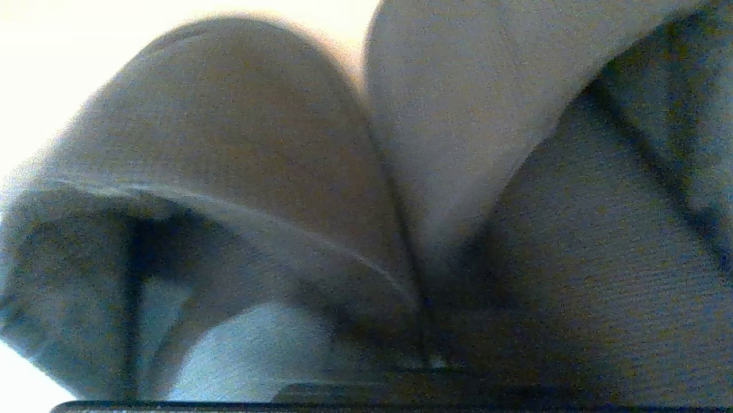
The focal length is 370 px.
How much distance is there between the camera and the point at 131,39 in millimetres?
177

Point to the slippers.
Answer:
(241,143)

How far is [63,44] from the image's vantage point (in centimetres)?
17.8
